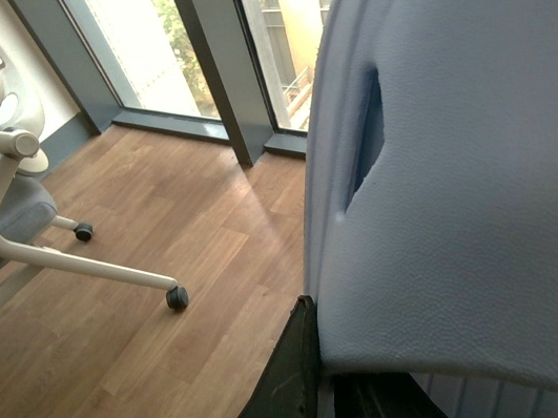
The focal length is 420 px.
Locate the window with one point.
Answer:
[157,37]

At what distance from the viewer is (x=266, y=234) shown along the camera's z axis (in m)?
1.061

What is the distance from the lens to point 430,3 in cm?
7.1

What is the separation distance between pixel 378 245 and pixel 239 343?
0.827m

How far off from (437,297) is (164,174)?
1381 mm

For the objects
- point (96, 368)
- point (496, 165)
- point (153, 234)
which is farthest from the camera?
point (153, 234)

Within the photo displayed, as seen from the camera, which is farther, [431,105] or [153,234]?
[153,234]

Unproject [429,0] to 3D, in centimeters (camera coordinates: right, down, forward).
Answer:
(2.5, -3.5, 7.1)

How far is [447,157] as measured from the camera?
6.4 centimetres

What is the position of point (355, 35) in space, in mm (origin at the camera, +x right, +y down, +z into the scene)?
(15, -33, 81)

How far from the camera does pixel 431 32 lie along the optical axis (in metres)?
0.069

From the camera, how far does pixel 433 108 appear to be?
0.067 metres

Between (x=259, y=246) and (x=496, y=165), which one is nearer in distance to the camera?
(x=496, y=165)

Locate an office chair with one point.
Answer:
[8,204]

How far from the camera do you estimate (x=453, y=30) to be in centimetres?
6.8

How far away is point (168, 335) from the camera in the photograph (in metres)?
0.903

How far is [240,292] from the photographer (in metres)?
0.944
